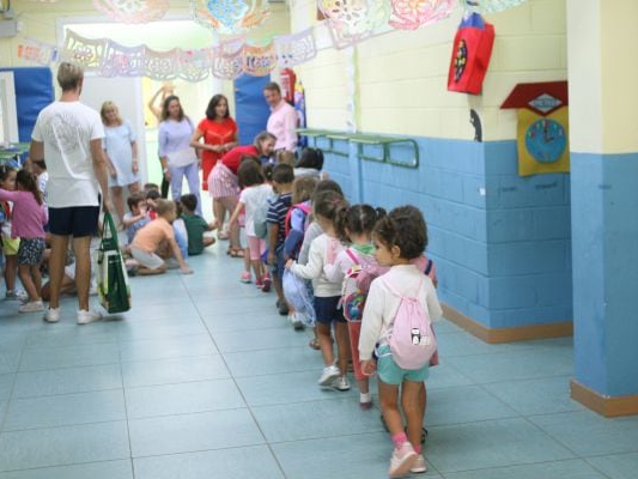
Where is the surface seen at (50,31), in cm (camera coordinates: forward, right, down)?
(1166, -301, -233)

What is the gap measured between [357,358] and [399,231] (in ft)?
3.74

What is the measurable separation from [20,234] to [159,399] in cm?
272

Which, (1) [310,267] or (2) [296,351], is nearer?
(1) [310,267]

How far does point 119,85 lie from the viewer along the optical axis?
1205cm

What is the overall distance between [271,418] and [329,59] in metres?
5.51

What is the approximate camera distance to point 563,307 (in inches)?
233

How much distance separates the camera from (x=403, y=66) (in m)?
7.01

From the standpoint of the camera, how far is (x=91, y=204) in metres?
6.70

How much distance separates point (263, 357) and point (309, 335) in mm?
527

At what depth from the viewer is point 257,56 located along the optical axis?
736 centimetres

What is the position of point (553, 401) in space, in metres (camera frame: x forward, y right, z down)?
(4.68, 1.04, 0.72)

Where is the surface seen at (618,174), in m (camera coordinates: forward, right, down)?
(4.30, 1.22, -0.27)

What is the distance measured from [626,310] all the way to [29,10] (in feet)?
29.4

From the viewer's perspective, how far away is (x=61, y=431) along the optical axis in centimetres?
451

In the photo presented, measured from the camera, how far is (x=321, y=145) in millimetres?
9974

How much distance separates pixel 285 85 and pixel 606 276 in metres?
7.14

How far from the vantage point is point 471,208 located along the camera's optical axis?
235 inches

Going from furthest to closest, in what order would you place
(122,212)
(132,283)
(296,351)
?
(122,212)
(132,283)
(296,351)

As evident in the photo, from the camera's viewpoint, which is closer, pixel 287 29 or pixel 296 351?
pixel 296 351

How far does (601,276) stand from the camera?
4.38m

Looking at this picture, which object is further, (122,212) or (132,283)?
(122,212)

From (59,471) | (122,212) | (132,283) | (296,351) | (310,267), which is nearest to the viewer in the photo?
(59,471)
